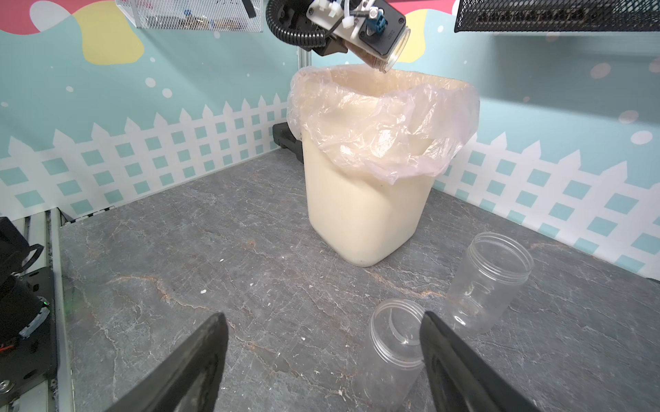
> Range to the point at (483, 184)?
Approximately 580 mm.
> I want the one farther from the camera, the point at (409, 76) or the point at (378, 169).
The point at (409, 76).
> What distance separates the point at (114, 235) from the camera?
Approximately 453 mm.
